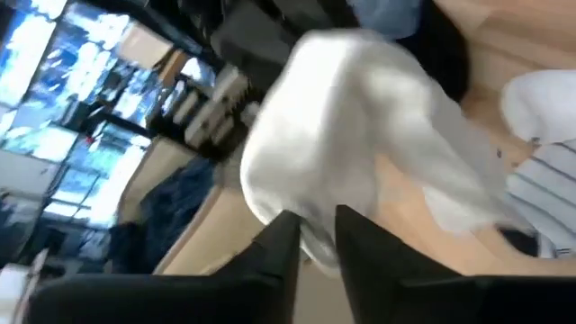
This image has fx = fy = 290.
From where the picture was taken, pixel (254, 50) is about 15.1cm away.
The Euclidean distance from pixel (338, 226) to pixel (332, 75) measures 6.2cm.
The camera depth at pixel (332, 75) is 11.9cm.
